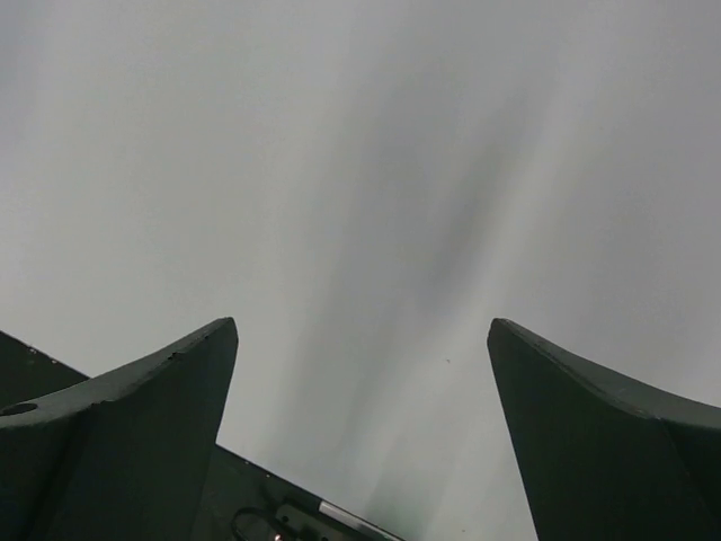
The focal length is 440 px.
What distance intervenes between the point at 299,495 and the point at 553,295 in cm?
28.4

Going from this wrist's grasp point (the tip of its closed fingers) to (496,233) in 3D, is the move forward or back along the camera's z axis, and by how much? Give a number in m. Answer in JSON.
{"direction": "forward", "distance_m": 0.203}

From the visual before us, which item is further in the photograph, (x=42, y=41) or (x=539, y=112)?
(x=42, y=41)

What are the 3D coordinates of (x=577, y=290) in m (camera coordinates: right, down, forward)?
(0.167, 0.020, 0.341)

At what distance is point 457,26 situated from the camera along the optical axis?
13.92 inches

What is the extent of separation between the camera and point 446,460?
14.58 inches

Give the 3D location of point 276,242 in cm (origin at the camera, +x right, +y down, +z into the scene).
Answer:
(-7.6, -2.0, 39.5)

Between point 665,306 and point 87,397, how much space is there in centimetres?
37.4

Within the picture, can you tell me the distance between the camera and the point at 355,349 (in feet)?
1.257

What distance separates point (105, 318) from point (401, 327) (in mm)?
297

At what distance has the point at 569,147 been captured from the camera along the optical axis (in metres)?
0.338

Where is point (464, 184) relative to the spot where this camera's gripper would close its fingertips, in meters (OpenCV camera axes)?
(0.084, -0.082, 0.207)

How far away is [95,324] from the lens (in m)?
0.443

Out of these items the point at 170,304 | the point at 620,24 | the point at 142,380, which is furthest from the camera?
the point at 170,304

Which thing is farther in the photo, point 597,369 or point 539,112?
point 539,112

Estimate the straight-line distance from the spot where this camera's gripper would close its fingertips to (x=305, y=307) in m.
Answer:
0.248

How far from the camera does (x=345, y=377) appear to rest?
386 mm

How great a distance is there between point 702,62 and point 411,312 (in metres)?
0.280

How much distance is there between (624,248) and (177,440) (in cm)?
33.8

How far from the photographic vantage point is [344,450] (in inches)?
15.33

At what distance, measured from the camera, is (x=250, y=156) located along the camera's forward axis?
397 millimetres

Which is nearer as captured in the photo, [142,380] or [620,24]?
[142,380]

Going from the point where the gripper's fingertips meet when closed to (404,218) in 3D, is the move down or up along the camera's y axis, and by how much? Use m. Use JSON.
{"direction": "up", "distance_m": 0.056}

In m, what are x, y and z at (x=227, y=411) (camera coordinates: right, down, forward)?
(-0.127, 0.138, 0.414)

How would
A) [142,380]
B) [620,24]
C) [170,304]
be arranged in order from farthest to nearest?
[170,304], [620,24], [142,380]

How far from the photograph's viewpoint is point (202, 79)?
40.5cm

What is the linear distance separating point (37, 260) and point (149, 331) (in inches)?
5.79
